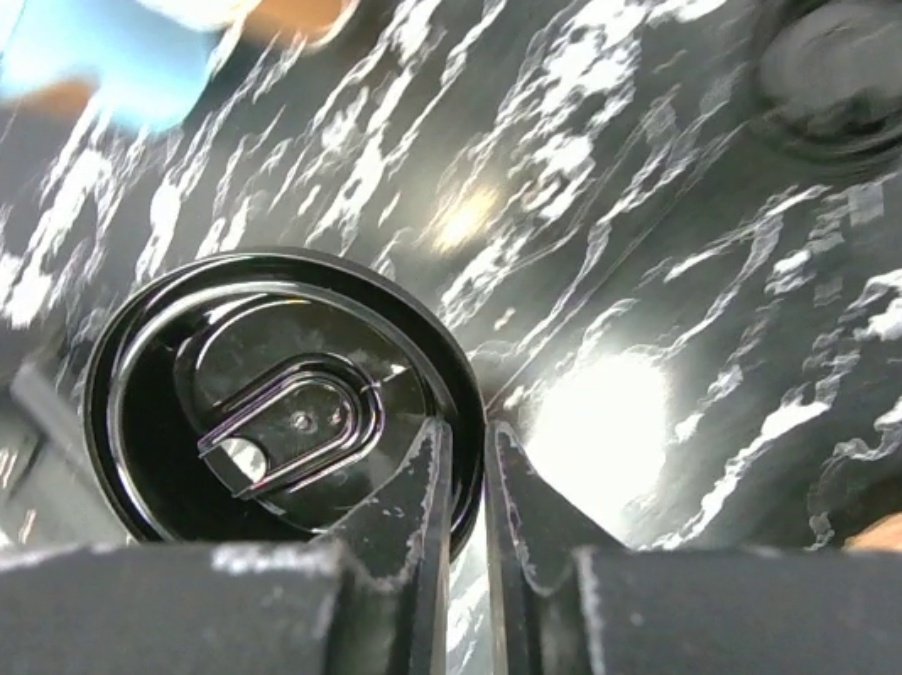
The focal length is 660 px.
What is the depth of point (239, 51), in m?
0.447
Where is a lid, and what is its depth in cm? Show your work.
Location: (264, 385)
Opposite edges: (87, 394), (478, 399)
Size in pixels = √((478 - 87)² + (399 - 394)²) = 391 px
True size ≈ 8.6 cm
Depth = focal length × true size / size in pixels = 660 × 8.6 / 391 = 14.5 cm
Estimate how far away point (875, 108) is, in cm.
27.8
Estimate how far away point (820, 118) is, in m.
0.285
